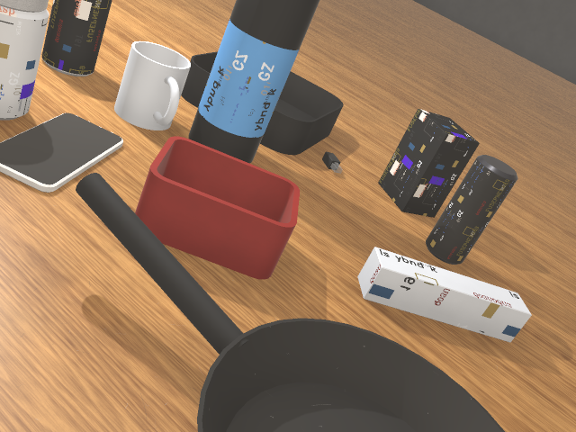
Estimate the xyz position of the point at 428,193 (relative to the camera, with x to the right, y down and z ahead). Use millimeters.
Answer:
(194, -30, 824)

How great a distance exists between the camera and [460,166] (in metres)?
0.813

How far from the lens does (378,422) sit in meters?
0.454

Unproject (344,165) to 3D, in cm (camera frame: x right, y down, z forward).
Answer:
(8.4, -7.6, 89.1)

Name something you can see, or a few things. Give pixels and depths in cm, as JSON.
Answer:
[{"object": "box", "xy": [427, 163], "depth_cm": 79.6}, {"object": "plug", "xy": [332, 162], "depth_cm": 84.8}]

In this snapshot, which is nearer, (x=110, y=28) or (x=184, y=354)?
(x=184, y=354)

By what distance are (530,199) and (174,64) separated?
72.4 cm

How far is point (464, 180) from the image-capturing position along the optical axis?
717 mm

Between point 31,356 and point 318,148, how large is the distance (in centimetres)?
59.7

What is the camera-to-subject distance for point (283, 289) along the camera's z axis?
1.833 ft

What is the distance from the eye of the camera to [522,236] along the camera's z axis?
939mm

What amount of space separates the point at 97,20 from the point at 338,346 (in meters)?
0.522

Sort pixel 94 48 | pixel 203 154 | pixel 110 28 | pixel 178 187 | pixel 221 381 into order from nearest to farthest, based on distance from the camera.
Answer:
pixel 221 381, pixel 178 187, pixel 203 154, pixel 94 48, pixel 110 28

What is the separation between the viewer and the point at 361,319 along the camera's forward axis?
1.861 feet

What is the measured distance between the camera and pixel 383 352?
47.4 cm

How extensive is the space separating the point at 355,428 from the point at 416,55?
1.775m

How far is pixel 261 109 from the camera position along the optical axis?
71.0 cm

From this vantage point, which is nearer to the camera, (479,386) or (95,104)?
(479,386)
